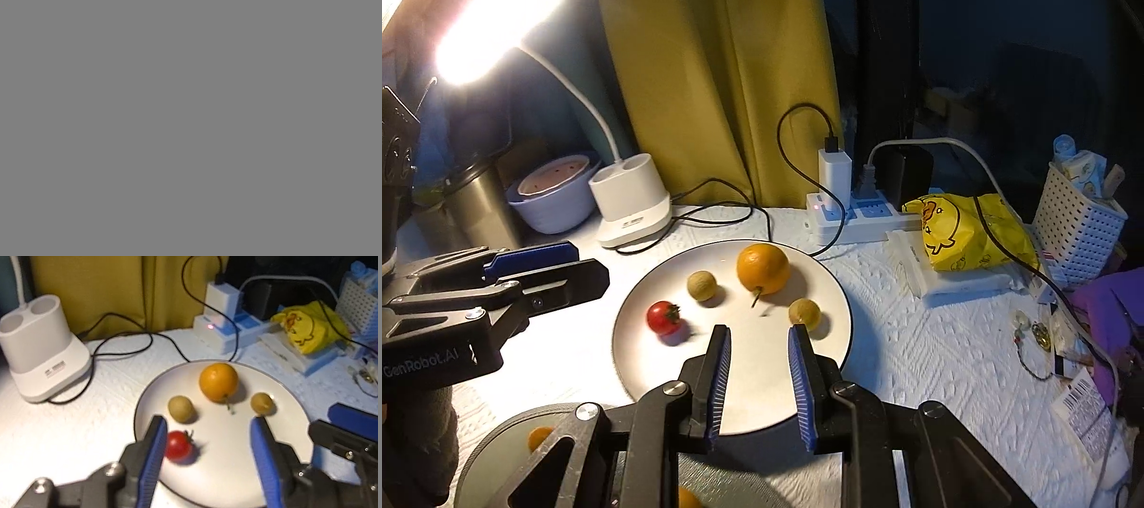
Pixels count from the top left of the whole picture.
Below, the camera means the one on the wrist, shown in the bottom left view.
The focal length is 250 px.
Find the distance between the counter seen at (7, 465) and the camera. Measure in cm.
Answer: 16.4
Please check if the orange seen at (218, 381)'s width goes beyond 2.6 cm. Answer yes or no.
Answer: yes
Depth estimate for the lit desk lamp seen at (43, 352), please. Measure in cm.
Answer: 25.1
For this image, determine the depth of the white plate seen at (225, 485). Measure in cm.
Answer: 20.2
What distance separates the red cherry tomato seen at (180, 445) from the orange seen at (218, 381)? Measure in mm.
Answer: 82
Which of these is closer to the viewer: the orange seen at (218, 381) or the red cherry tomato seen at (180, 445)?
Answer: red cherry tomato
